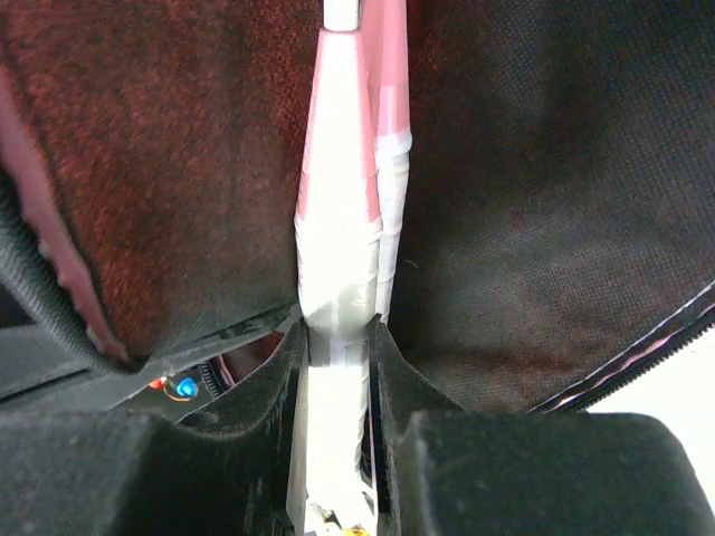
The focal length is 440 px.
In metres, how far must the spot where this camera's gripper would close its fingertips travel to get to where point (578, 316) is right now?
0.116

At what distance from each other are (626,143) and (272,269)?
12.4 centimetres

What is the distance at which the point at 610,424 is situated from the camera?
0.109 feet

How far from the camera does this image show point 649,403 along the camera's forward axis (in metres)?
0.182

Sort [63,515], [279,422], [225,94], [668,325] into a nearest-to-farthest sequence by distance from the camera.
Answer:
[63,515] < [279,422] < [225,94] < [668,325]

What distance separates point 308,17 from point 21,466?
3.85 inches

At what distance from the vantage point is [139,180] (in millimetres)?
80

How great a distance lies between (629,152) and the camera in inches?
5.74

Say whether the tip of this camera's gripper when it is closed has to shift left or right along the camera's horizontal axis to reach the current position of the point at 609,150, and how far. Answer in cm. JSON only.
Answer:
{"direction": "right", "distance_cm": 9.3}

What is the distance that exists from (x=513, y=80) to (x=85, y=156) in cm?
16.1

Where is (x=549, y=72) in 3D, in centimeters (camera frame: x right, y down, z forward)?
(6.9, -7.3, 16.0)

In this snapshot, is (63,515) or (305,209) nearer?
(63,515)

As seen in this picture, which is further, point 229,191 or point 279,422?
point 229,191

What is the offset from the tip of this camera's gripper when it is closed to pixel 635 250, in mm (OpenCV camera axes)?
(107, -27, 11)

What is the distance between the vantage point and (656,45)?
0.126 metres

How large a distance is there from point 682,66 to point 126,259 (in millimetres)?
153

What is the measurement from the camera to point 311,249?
120 mm

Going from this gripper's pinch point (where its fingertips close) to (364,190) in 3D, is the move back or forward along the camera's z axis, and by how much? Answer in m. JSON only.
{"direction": "back", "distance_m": 0.037}

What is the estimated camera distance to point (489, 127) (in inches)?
7.84

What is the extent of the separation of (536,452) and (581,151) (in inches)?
6.23

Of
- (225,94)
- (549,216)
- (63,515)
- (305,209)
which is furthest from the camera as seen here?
(549,216)

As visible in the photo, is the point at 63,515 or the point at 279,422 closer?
the point at 63,515

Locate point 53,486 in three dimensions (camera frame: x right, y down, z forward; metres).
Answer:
(-0.022, 0.015, 0.031)

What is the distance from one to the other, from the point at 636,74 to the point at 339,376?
13.4 cm

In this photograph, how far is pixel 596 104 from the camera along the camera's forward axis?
149mm

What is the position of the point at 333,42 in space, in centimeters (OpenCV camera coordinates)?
(-0.6, -4.8, 9.3)

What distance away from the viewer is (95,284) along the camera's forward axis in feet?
0.286
